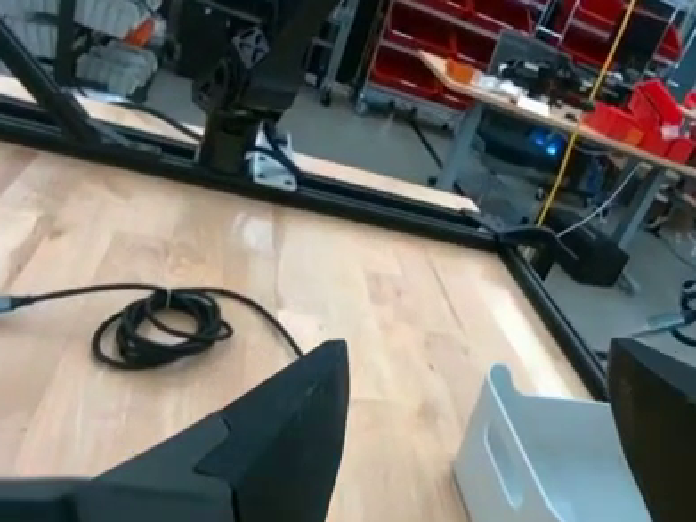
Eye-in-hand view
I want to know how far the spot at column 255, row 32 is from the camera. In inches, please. I'd say 22.8 inches.
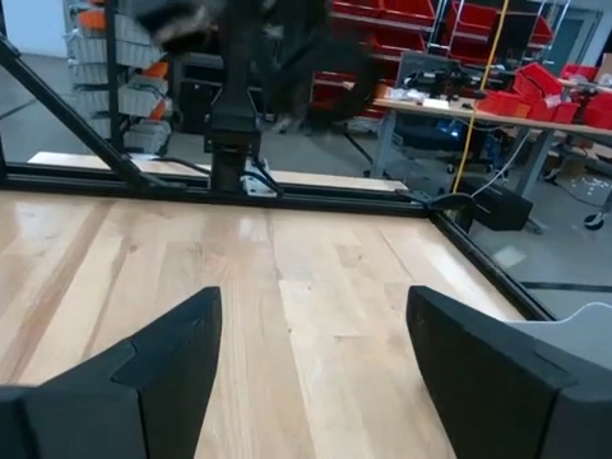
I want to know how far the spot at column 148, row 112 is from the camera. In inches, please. I'd say 100.6 inches.
